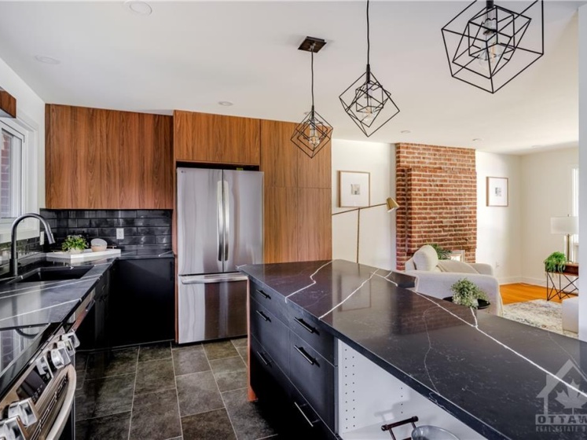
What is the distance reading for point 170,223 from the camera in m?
4.01

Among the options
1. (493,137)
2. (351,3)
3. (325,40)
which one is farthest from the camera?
(493,137)

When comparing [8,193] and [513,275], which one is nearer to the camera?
[8,193]

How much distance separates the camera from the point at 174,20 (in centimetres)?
198

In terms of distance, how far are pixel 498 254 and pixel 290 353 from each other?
19.9ft

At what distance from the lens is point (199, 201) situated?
348 cm

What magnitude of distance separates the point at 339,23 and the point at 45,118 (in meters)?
3.06

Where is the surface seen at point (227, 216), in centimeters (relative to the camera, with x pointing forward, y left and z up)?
(357, 69, 4)

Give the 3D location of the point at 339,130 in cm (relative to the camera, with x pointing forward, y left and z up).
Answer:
(455, -61, 118)

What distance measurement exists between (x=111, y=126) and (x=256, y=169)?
1587mm

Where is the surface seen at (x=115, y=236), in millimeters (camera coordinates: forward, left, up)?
(3798, 1981, -187)

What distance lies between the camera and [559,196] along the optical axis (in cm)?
607

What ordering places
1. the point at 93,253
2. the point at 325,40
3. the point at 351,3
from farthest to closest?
the point at 93,253 > the point at 325,40 > the point at 351,3

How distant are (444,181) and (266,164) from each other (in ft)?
10.8

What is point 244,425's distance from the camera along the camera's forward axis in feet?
7.04

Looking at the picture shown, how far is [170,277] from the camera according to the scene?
3543 millimetres

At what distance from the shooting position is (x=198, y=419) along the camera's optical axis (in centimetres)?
221

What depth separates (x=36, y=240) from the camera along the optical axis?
3.17 meters

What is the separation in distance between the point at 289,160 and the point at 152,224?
175 cm

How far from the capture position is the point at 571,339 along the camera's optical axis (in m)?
1.08

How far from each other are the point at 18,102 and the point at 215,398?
2770 mm

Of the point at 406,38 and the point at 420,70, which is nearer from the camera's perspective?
the point at 406,38

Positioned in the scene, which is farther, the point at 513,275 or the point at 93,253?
the point at 513,275
